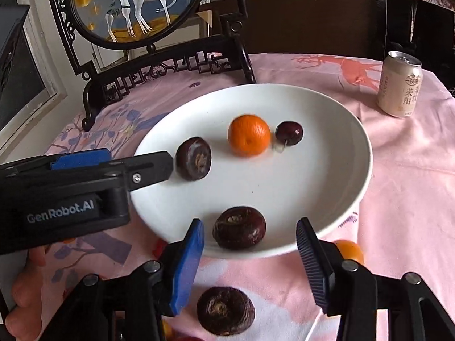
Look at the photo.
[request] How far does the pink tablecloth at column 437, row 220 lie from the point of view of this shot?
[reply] approximately 15.8 cm
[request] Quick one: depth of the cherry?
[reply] approximately 24.0 cm
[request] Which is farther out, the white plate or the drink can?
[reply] the drink can
